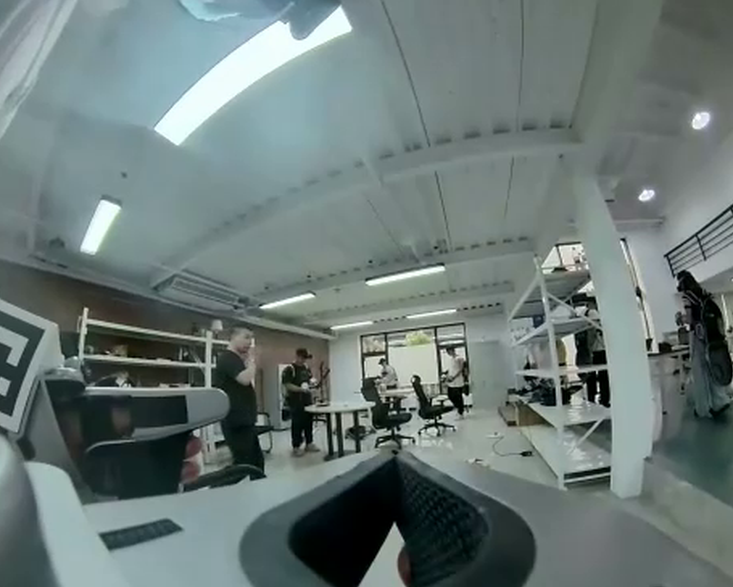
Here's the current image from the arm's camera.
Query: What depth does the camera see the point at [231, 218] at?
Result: about 252.5 centimetres
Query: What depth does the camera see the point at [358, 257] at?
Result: about 354.0 centimetres
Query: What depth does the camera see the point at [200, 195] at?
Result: about 214.5 centimetres
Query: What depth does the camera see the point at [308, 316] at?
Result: about 472.7 centimetres
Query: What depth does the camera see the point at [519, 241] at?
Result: about 304.0 centimetres
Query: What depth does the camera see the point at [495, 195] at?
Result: about 229.7 centimetres
